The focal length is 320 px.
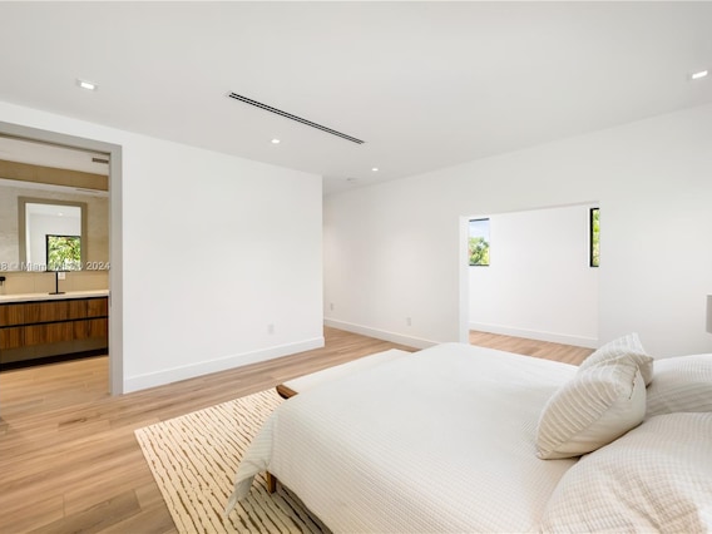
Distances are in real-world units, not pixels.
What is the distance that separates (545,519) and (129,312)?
3689mm

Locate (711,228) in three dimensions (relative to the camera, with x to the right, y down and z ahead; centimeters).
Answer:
(303, -33, 280)

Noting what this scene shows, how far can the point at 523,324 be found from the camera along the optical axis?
18.4ft

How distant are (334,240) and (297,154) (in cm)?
269

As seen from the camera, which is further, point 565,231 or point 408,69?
point 565,231

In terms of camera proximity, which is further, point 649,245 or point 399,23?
point 649,245

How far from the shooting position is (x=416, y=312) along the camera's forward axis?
5086 millimetres

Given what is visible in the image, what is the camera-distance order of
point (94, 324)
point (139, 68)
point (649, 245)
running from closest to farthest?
point (139, 68) → point (649, 245) → point (94, 324)

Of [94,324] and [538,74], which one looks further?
[94,324]

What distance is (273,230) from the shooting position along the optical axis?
4.45m

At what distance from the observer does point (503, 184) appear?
13.4 feet

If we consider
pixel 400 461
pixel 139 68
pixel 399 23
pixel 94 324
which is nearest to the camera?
pixel 400 461

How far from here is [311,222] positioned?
4.94 metres

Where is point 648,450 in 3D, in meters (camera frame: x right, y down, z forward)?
(0.87, 0.55, 0.97)

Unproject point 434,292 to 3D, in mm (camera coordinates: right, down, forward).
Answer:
(1174, 384, 4859)

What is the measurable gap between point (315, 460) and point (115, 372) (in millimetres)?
2783

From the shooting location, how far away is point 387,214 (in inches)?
215

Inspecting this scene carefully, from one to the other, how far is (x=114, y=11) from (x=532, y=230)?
5.77 metres

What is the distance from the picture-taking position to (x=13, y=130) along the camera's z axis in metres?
2.67

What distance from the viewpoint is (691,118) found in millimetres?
2852

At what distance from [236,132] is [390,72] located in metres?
1.77

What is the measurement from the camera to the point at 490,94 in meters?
2.55

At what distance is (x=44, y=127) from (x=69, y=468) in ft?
9.19
